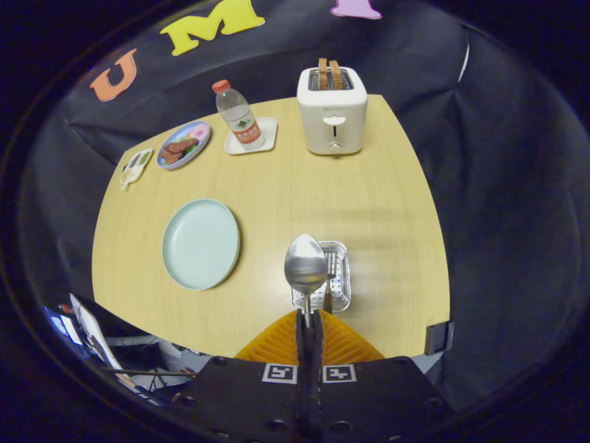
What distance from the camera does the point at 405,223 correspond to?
33.6cm

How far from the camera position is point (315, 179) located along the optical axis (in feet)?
1.32

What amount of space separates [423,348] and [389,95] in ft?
2.92

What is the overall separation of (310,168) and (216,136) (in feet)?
1.10

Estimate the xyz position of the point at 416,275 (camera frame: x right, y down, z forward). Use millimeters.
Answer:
(217, 111, 294)

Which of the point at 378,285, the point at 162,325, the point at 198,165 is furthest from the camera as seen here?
the point at 198,165

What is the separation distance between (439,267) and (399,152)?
313mm

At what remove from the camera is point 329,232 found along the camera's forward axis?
35.5cm

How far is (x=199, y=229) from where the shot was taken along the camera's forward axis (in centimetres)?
39.7

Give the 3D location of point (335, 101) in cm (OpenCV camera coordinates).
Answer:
(6.0, -22.6, 26.1)

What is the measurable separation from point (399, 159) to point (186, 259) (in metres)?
0.54

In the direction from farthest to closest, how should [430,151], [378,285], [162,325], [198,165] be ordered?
[430,151] → [198,165] → [162,325] → [378,285]

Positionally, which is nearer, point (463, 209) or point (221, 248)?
point (221, 248)

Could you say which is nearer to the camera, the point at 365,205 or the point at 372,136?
the point at 365,205

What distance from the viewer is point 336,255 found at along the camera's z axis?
328mm

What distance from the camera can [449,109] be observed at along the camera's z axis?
18.08 inches

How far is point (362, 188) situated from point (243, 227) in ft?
0.84

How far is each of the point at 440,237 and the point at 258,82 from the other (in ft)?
2.56

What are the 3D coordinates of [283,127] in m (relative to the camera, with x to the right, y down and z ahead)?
(-0.038, -0.289, 0.477)

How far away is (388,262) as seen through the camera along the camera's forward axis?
314 mm

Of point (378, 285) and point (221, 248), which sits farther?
point (221, 248)

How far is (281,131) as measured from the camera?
1.545ft

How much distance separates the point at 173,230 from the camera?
1.294 feet
